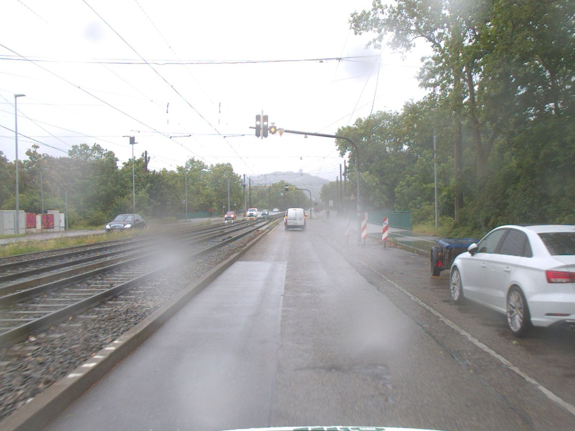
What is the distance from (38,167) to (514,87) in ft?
195

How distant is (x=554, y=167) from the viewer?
65.2 ft

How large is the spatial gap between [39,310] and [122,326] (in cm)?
290

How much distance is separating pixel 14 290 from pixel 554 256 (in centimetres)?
977

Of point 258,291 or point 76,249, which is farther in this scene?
point 76,249

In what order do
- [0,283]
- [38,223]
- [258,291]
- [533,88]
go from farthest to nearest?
[38,223]
[533,88]
[0,283]
[258,291]

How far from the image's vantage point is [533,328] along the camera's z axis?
714 cm

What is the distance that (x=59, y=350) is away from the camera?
6309 mm

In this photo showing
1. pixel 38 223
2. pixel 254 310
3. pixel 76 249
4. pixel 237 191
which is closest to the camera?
pixel 254 310

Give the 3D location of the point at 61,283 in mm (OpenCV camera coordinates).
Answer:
(-4615, 1319, 12066)

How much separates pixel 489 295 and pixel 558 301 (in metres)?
1.84

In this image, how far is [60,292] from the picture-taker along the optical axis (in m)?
11.1

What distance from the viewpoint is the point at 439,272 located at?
13419mm

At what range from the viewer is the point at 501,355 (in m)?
6.25

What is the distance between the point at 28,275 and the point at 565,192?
1623 centimetres

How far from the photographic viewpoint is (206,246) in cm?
2558

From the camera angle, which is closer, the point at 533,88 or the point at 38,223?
the point at 533,88

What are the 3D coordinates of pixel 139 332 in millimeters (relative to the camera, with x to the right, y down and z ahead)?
(-1683, 1275, 6690)

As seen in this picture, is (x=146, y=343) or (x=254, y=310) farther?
(x=254, y=310)

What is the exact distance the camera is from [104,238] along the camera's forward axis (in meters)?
29.2

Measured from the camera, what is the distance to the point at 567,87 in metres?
22.7

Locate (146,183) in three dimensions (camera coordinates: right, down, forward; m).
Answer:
(-17.97, -3.86, 74.66)

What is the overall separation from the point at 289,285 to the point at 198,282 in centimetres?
194
